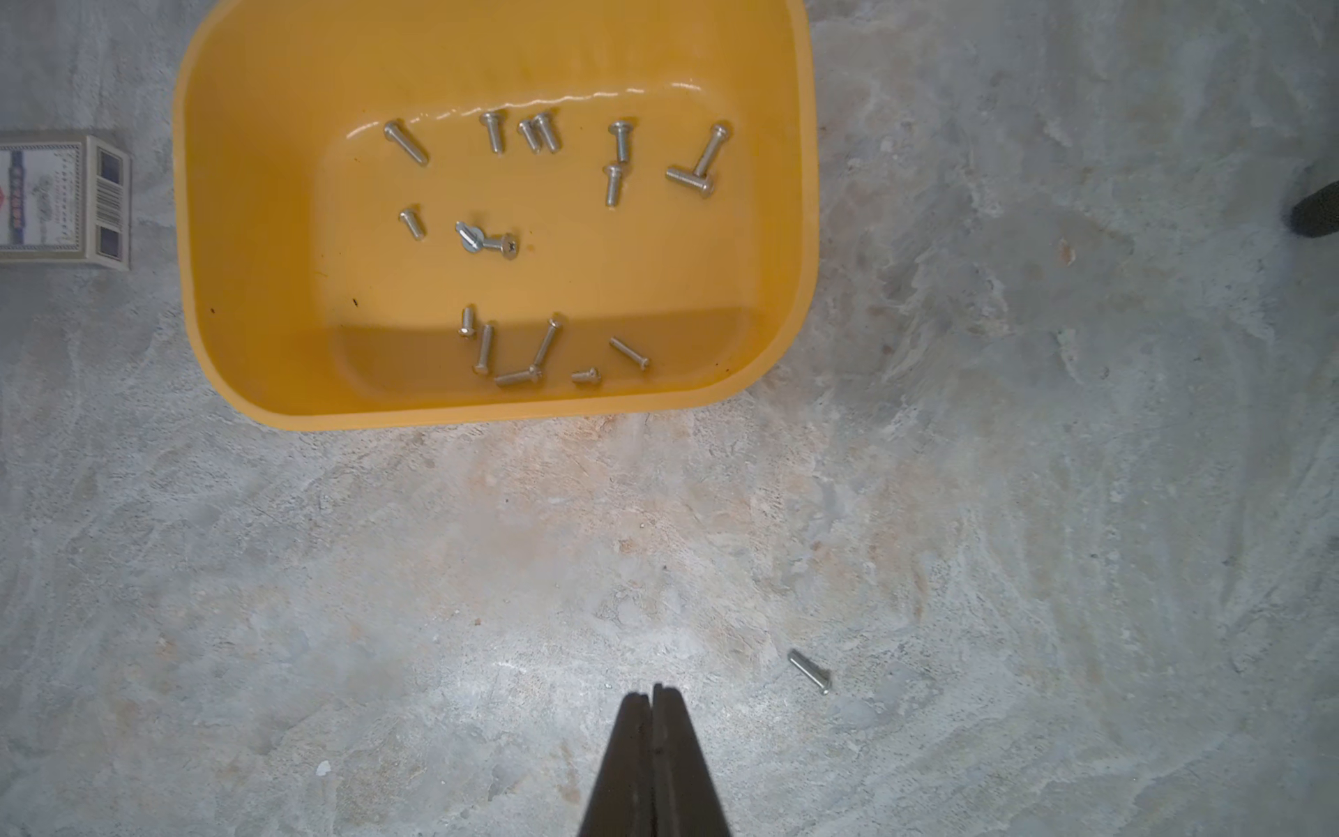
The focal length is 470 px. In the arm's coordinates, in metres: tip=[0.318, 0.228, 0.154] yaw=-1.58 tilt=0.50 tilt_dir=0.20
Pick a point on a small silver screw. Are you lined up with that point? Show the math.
Small silver screw: pixel (676, 172)
Going straight down, the gripper lands at: (685, 556)
Gap right in the image ≈ -0.004 m
Gap up in the image ≈ 0.178 m
Image right, in the arm's axes = (cos(yaw), sin(yaw)) = (cos(-1.58), sin(-1.58)) = (-0.009, -1.000)
Image up, in the arm's axes = (-sin(yaw), cos(yaw)) = (1.000, -0.009)
Move = gap right × image right + gap up × image up = -0.004 × (-0.009, -1.000) + 0.178 × (1.000, -0.009) = (0.178, 0.002) m
Target = tip + move = (0.318, 0.228) + (0.178, 0.002) = (0.496, 0.230) m
Distance to move = √(0.178² + 0.002²) = 0.178 m
Lined up (within 0.02 m)? 0.178 ≥ 0.02, so no
